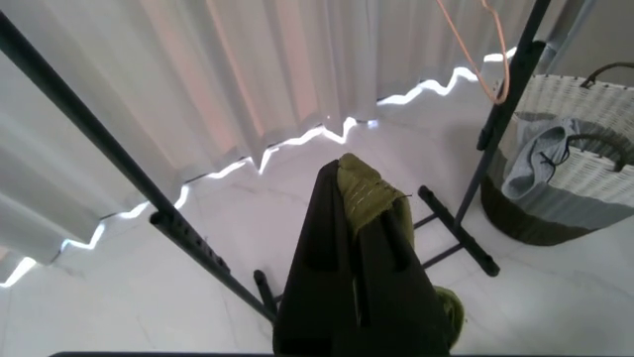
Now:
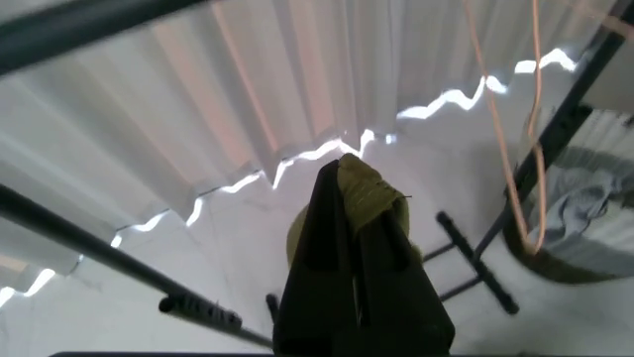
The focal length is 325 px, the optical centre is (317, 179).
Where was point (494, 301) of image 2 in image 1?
[476, 265]
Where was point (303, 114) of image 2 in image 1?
[288, 98]
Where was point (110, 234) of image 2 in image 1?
[94, 223]
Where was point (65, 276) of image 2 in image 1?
[47, 265]
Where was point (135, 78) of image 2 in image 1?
[124, 52]
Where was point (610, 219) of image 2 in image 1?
[574, 163]
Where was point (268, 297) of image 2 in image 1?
[256, 272]
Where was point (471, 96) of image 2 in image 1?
[445, 85]
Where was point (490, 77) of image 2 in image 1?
[462, 69]
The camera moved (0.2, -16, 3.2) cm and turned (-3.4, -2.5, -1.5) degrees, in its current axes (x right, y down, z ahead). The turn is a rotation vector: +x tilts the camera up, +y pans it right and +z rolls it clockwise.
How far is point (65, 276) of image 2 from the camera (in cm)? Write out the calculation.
Same point in image 1: (47, 265)
Lens distortion: small
Corrected for the turn = (47, 265) rotated by (3.4, 2.5, 1.5) degrees = (72, 236)
Disparity in y = 236 - 276 = -40 px
Pixels from centre = 236 - 179 = 57 px
Depth = (focal length * move down - pixels from centre * move ahead) / disparity = (325 * (-16) - 57 * 3.2) / (-40) = (-5200 - 182.4) / (-40) = -5382.4 / (-40) = 134.6 cm
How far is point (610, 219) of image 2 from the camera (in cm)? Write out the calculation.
Same point in image 1: (574, 163)
Lens distortion: small
Corrected for the turn = (574, 163) rotated by (3.4, 2.5, 1.5) degrees = (600, 150)
Disparity in y = 150 - 219 = -69 px
Pixels from centre = 150 - 179 = -29 px
Depth = (focal length * move down - pixels from centre * move ahead) / disparity = (325 * (-16) - (-29) * 3.2) / (-69) = (-5200 - (-92.8)) / (-69) = -5107.2 / (-69) = 74.0 cm
